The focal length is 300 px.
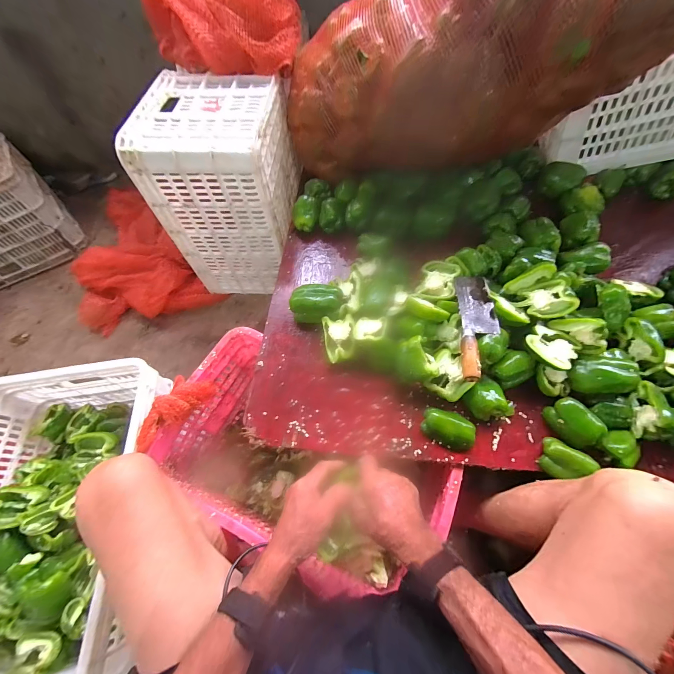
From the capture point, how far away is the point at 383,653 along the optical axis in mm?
320

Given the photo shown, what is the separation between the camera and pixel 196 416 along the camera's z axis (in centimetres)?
65.4

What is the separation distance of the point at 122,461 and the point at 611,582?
562 millimetres

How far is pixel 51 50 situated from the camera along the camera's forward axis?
1.013 meters

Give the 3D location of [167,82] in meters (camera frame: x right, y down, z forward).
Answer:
(-0.405, -0.608, 0.709)

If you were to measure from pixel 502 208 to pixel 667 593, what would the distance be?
700mm

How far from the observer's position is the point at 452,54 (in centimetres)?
50.1

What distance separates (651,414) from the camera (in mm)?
476

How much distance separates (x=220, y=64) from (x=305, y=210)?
0.382 metres

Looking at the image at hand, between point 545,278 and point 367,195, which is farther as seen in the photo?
point 367,195

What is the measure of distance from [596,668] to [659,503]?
165 mm

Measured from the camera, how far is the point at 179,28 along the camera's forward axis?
717 mm

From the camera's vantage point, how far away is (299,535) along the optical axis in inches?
14.29

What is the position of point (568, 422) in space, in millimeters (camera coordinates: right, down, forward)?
(387, 143, 496)

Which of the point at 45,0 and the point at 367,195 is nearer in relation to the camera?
the point at 367,195

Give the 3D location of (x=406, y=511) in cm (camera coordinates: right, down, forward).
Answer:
(8.9, 22.3, 37.8)

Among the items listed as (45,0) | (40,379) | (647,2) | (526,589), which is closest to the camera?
(526,589)

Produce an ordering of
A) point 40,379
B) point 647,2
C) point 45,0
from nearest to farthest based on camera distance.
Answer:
point 647,2 < point 40,379 < point 45,0

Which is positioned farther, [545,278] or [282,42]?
[282,42]

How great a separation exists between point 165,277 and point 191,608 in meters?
0.898

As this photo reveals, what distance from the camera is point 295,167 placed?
914 mm

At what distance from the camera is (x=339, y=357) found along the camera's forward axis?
0.591 meters

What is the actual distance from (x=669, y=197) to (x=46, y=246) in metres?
1.908
